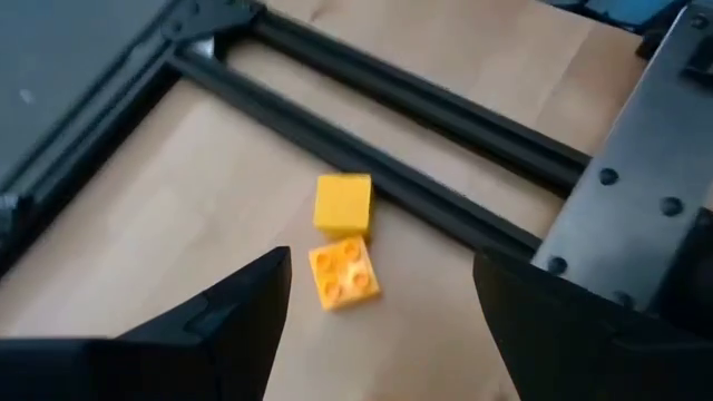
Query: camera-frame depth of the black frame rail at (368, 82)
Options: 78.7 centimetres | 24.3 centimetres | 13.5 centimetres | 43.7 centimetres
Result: 24.3 centimetres
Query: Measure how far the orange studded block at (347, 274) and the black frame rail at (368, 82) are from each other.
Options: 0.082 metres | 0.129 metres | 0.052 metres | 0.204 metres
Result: 0.129 metres
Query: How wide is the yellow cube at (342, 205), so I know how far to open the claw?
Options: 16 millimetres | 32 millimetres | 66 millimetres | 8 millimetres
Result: 32 millimetres
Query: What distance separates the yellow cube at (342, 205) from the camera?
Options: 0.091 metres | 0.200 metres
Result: 0.200 metres
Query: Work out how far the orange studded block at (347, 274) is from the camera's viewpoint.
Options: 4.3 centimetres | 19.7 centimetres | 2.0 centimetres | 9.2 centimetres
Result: 19.7 centimetres
